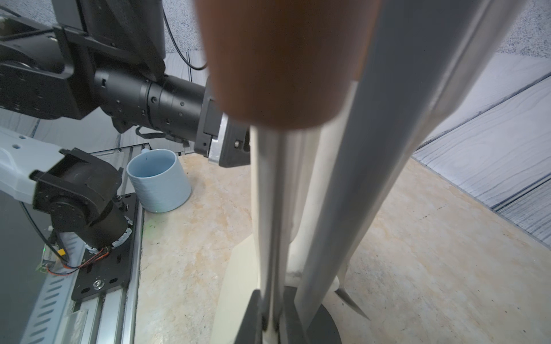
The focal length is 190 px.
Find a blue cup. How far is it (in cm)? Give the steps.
Position in the image: (146, 170)
Opposite edges: (145, 149), (172, 209)
Apparent size = sqrt((172 - 145)^2 + (209 - 149)^2) = 66 px
Actual size: about 12.7 cm
Distance from the camera = focal length * actual size / apparent size = 190 * 12.7 / 66 = 36.6 cm
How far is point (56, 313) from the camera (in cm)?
26.8
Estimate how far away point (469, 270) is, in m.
0.323
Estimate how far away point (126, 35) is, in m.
0.158
